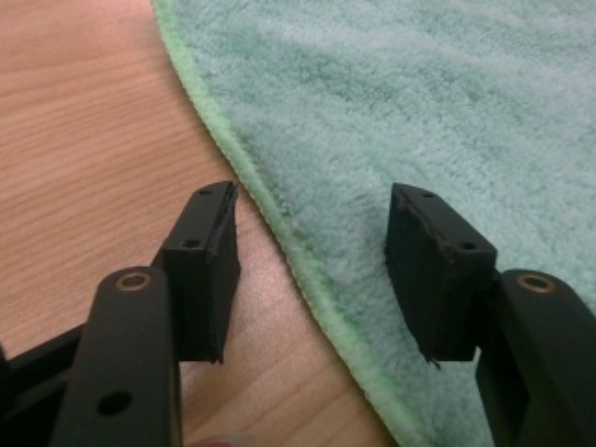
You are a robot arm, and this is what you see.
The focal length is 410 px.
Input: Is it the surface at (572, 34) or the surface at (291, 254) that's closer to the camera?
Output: The surface at (291, 254)
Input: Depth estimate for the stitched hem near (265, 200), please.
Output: 105 mm
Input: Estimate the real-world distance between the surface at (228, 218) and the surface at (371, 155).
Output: 50 mm
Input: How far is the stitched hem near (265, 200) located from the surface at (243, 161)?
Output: 14 mm
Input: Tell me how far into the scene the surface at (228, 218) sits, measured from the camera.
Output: 88 mm
